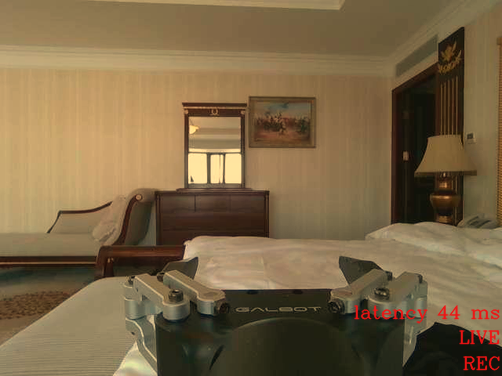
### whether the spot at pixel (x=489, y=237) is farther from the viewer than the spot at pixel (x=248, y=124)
no

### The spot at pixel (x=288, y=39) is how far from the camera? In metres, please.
3.31 meters

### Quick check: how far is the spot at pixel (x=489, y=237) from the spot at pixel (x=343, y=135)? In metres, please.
2.56 meters

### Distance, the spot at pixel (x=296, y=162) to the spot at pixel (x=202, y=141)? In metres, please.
1.14 meters

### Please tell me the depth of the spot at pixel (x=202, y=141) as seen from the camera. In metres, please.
3.60 meters

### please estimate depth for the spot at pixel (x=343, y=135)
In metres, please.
3.77 meters

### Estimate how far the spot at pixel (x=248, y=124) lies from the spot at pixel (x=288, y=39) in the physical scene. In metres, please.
1.02 meters

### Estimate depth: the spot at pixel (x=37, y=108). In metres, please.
3.49 meters

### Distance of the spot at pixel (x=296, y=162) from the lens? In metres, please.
3.73 meters

